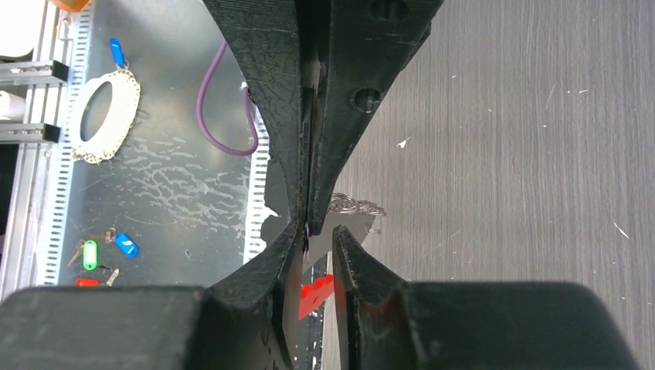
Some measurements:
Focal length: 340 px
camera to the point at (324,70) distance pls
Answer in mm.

96 millimetres, roughly.

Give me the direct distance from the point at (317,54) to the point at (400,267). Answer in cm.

~40.9 centimetres

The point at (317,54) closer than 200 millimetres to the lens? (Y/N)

Y

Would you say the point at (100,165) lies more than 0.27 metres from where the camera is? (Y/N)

Y

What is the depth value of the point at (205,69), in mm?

I'd say 552 millimetres.

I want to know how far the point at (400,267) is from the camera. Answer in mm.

462 millimetres, roughly.

